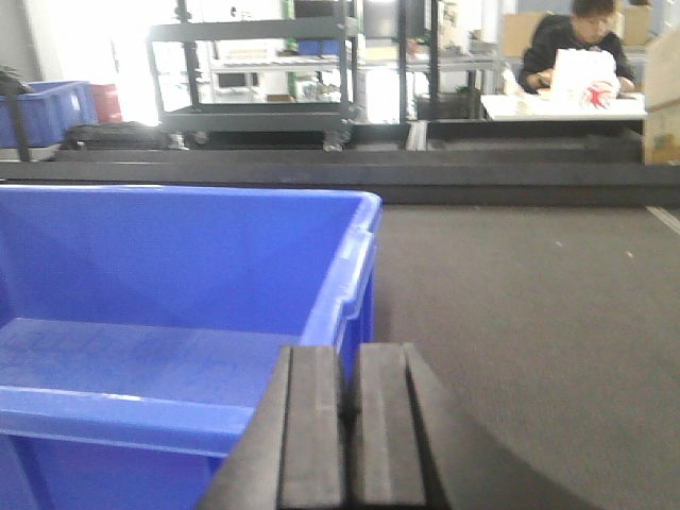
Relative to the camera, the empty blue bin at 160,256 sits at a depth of 58.5 centimeters.
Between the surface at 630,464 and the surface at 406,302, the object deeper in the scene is the surface at 406,302.
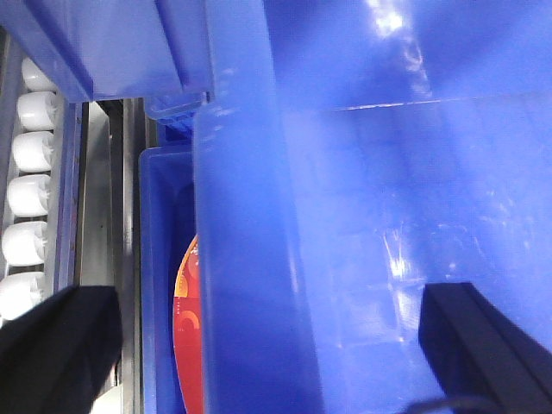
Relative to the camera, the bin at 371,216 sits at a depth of 28.0 centimeters.
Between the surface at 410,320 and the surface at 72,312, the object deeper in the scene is the surface at 410,320.
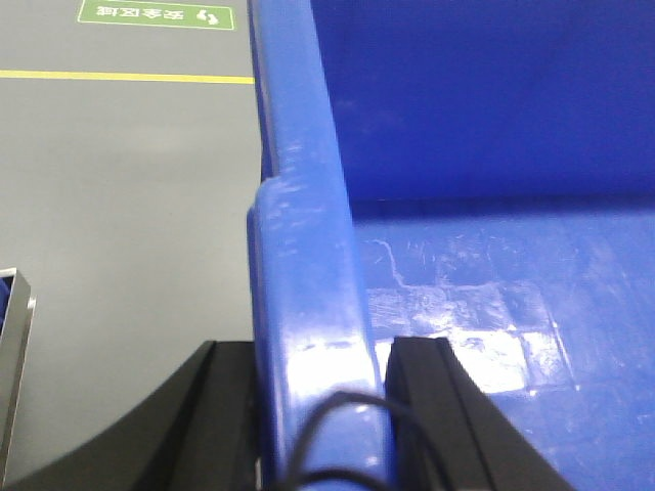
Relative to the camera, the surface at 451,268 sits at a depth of 30.4 centimeters.
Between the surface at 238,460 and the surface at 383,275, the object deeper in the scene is the surface at 383,275.
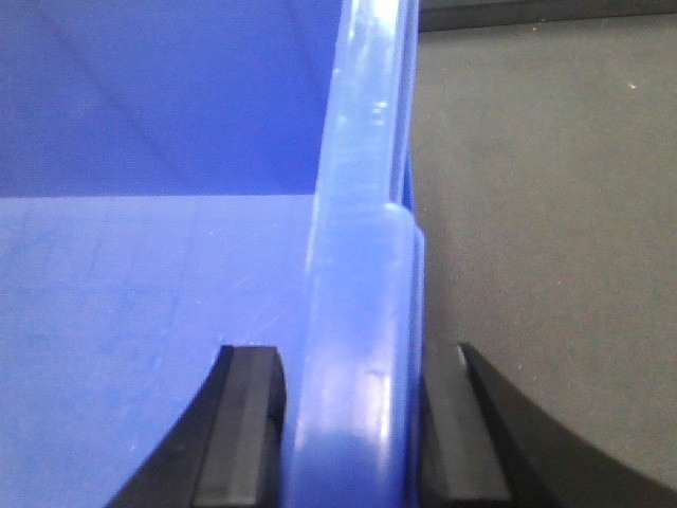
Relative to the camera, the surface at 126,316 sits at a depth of 29.9 centimeters.
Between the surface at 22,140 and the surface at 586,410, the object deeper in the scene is the surface at 586,410.
